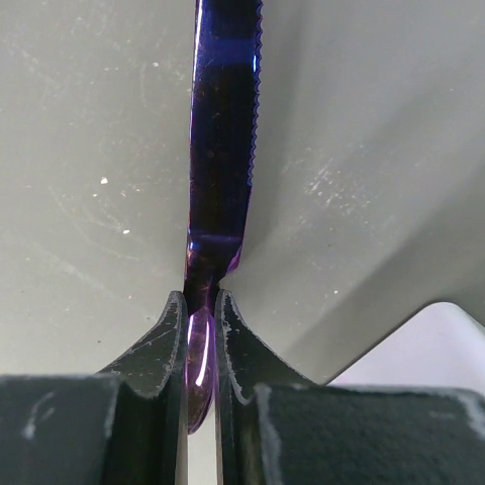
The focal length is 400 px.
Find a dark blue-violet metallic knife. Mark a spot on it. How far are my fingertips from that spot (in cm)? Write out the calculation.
Where the fingertips would meet: pixel (205, 299), depth ≈ 14.9 cm
Dark blue-violet metallic knife: pixel (227, 24), depth ≈ 10.2 cm
Ahead = object depth - fingertip depth = 10.2 - 14.9 = -4.7 cm
Right of the fingertips ≈ 0.7 cm
Down from the fingertips ≈ -7.7 cm
Total distance = √(ahead² + right² + down²) = √((-4.7)² + 0.7² + (-7.7)²) = 9.0 cm
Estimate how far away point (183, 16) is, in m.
0.121
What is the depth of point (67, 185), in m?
0.148
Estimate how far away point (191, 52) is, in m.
0.126
